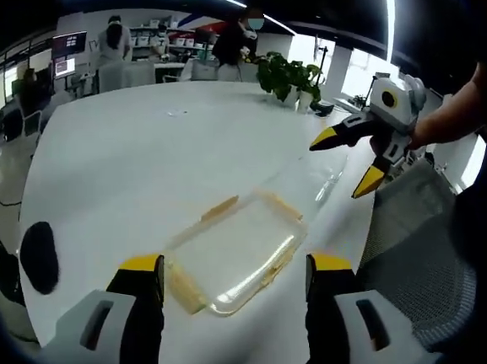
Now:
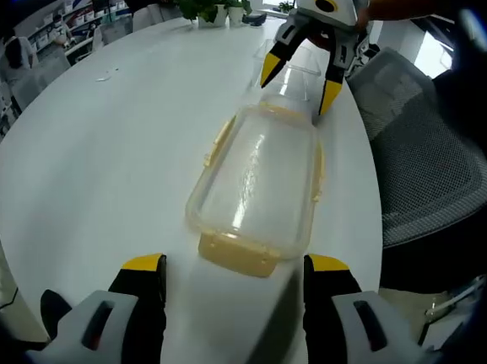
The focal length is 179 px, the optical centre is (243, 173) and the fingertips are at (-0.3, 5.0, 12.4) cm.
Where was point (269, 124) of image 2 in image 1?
[267, 214]
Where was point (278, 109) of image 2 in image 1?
[281, 204]
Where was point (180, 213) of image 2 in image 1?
[162, 243]
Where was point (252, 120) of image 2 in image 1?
[256, 206]
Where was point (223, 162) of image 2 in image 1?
[212, 225]
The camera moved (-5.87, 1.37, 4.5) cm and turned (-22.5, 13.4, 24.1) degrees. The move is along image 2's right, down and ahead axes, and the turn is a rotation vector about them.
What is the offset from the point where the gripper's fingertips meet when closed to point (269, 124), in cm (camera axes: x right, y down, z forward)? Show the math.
In image 1: (267, 214)
Lens distortion: small
With the camera's turn undone = (267, 214) rotated by (22.5, -13.4, -24.1) degrees = (225, 140)
Parallax in x = 225 - 269 = -44 px
Pixels from centre = 225 - 243 = -18 px
Depth = (focal length * move right - pixels from centre * move ahead) / parallax = (179 * (-5.87) - (-18) * 4.5) / (-44) = (-1050.73 - (-81)) / (-44) = -969.73 / (-44) = 22.0 cm
Right of the camera: about 3.3 cm
Down from the camera: about -6.2 cm
From the fingertips = (right, down, depth) - fingertips = (3.3, -6.2, 22.0) - (-0.3, 5.0, 12.4) = (3.6, -11.2, 9.6) cm
Between the fingers? no
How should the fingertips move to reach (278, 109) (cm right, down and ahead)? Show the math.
In image 1: (281, 204)
Lens distortion: small
With the camera's turn undone = (281, 204) rotated by (22.5, -13.4, -24.1) degrees = (234, 125)
Parallax in x = 234 - 278 = -44 px
Pixels from centre = 234 - 243 = -9 px
Depth = (focal length * move right - pixels from centre * move ahead) / parallax = (179 * (-5.87) - (-9) * 4.5) / (-44) = (-1050.73 - (-40.5)) / (-44) = -1010.23 / (-44) = 23.0 cm
Right of the camera: about 4.7 cm
Down from the camera: about -8.7 cm
From the fingertips = (right, down, depth) - fingertips = (4.7, -8.7, 23.0) - (-0.3, 5.0, 12.4) = (5.0, -13.7, 10.6) cm
Between the fingers? no
